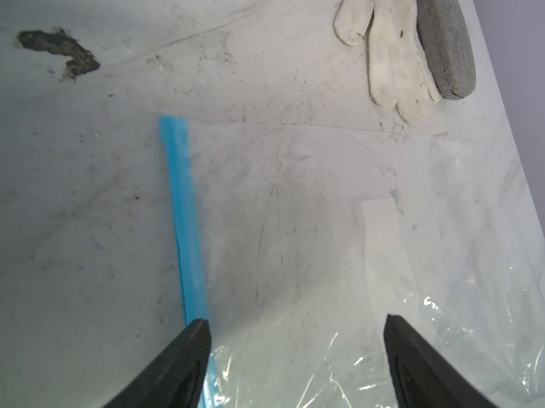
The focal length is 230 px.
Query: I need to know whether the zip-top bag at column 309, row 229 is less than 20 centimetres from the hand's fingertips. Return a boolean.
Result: true
